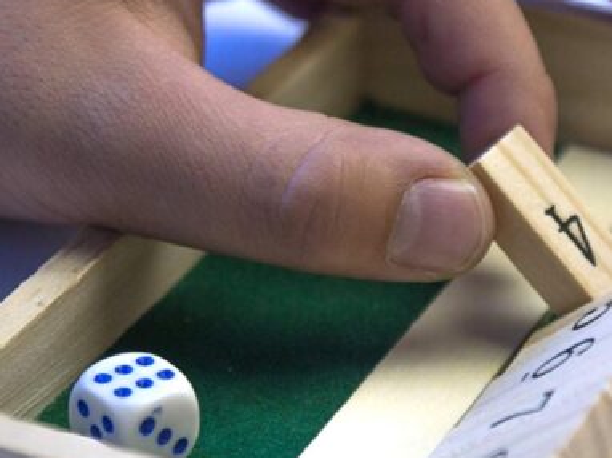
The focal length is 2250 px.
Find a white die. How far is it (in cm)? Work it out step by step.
Location: (136, 405)
Edge pixels: (74, 386), (199, 423)
Size in pixels = sqrt((199 - 74)^2 + (423 - 386)^2) = 130 px
True size: about 1.6 cm
Depth = focal length * true size / size in pixels = 2250 * 1.6 / 130 = 27.7 cm
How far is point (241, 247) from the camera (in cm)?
29.4
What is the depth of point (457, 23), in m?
0.324
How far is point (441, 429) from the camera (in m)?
0.287
